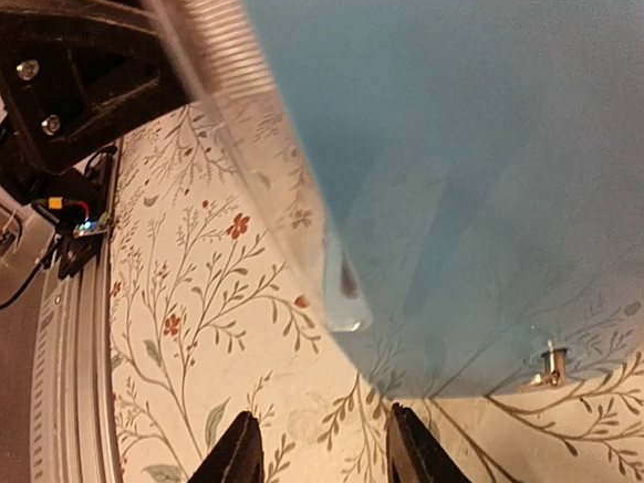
Q: Tell me which of the point at (426, 403) and the point at (103, 344) is more distant from the lens.
A: The point at (103, 344), by depth.
Q: How much greater is the camera distance to the point at (208, 150) than to the point at (471, 466)?
A: The point at (208, 150) is 8.2 inches farther back.
Q: the depth at the point at (494, 375)?
A: About 4.3 inches from the camera.
Q: Estimate the camera's range to the point at (62, 150).
A: Depth: 4.1 inches.
Q: How far does the point at (632, 371) lie from the point of view of this shot?
A: Roughly 3.9 inches.
Q: Q: distance between the point at (494, 375) and the point at (632, 371)?
A: Around 2.3 inches.
